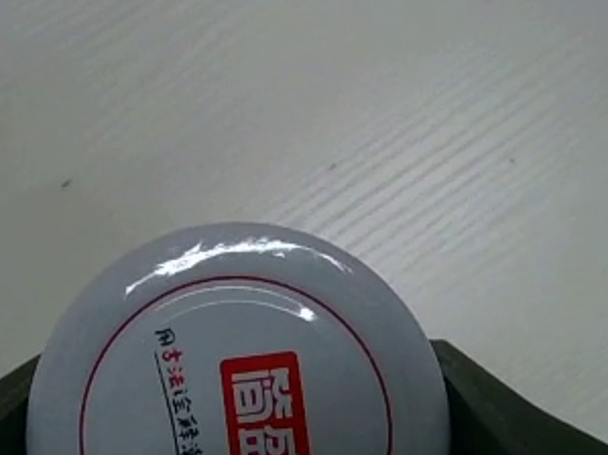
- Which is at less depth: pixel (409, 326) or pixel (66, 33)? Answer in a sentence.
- Weighing pixel (409, 326) against pixel (66, 33) for camera distance, the nearer is pixel (409, 326).
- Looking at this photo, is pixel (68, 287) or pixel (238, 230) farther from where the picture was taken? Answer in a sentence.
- Given pixel (68, 287) and pixel (238, 230), the farther one from the lens is pixel (68, 287).
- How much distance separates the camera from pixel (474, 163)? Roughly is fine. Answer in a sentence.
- Pixel (474, 163) lies at roughly 24 centimetres from the camera.
